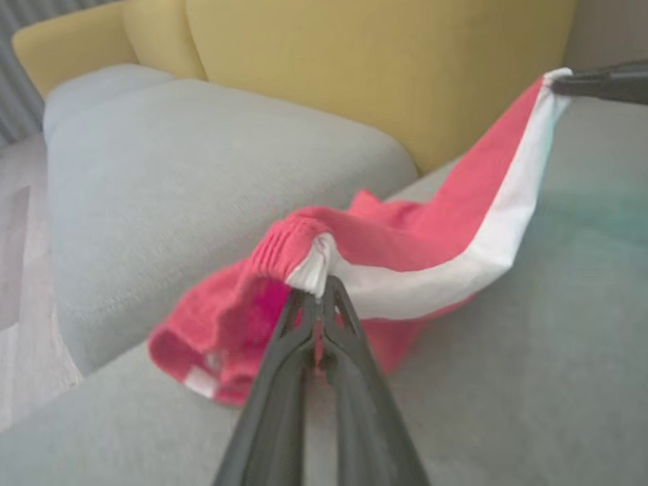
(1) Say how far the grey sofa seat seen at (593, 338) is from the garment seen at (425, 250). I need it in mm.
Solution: 102 mm
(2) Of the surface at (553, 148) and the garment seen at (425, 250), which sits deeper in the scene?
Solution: The surface at (553, 148)
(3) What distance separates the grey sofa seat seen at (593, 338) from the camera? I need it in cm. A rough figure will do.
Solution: 18 cm
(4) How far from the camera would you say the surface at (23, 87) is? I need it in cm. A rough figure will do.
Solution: 251 cm
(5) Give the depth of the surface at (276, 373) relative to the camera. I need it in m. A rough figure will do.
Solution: 0.07 m
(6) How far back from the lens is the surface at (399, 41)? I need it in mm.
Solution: 510 mm
